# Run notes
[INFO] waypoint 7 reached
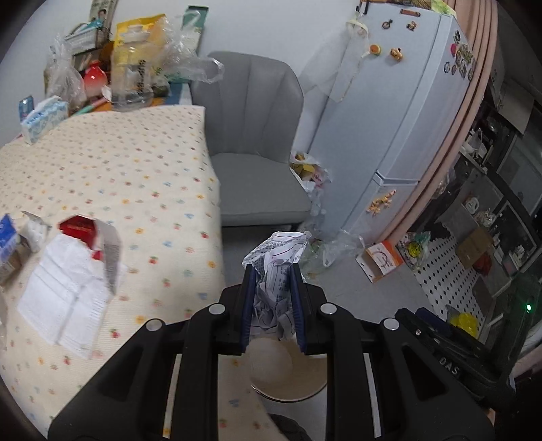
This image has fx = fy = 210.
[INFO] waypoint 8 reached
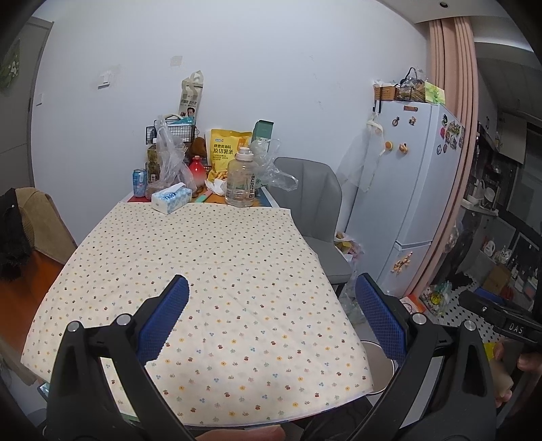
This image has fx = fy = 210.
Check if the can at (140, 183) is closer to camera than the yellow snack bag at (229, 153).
yes

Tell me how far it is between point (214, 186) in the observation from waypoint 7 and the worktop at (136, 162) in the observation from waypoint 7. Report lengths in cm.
about 12.4 cm

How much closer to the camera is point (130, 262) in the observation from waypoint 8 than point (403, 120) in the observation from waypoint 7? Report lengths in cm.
23.0 cm

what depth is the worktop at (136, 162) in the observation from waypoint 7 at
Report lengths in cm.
about 24.3 cm

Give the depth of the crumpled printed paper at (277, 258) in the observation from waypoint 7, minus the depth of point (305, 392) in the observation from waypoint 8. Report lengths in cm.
-10.4 cm

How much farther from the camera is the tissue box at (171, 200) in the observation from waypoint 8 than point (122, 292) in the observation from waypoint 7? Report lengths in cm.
52.8 cm

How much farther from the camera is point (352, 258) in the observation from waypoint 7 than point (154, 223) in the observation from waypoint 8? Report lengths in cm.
63.8 cm

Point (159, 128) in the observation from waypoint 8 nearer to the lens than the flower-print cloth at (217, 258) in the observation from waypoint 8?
no

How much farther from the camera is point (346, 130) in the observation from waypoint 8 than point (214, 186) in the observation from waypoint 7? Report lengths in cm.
98.4 cm

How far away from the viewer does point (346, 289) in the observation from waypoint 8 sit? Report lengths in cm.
about 115.9 cm

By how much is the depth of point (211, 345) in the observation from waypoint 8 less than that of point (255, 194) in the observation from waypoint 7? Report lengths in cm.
44.9 cm

